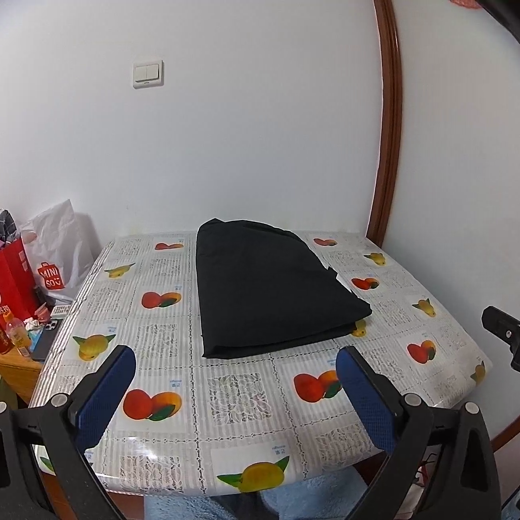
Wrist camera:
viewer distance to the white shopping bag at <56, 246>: 59.5 cm.
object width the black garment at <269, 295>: 26.2 cm.
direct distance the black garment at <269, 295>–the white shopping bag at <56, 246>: 63.5 cm.
